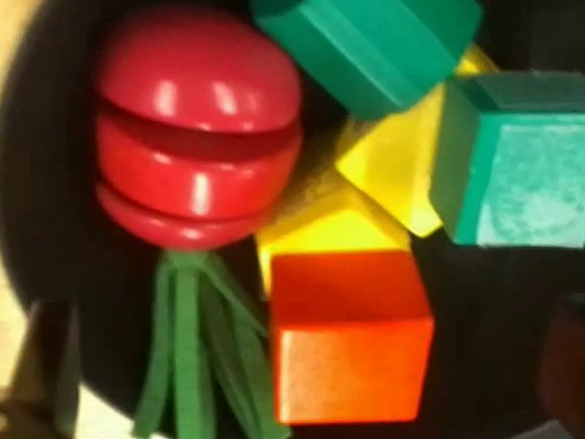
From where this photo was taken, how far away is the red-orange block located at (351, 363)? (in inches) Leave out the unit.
8.4
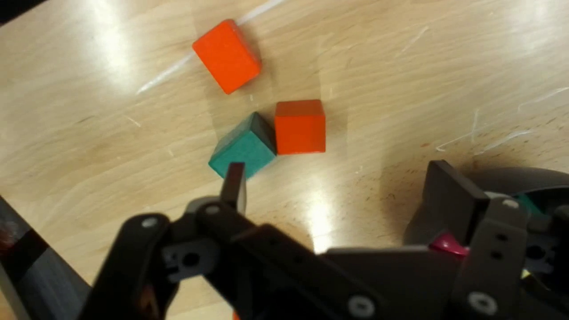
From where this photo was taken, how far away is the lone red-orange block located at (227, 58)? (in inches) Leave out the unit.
7.8
